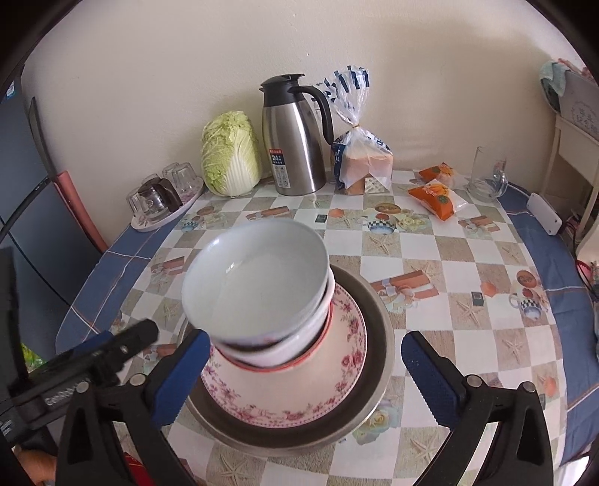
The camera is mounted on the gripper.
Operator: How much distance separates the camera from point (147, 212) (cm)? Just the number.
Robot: 54.6
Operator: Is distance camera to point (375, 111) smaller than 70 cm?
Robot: yes
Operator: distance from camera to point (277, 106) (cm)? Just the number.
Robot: 38.2
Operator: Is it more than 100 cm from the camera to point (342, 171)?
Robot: no
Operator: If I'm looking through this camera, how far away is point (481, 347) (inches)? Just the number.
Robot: 8.5
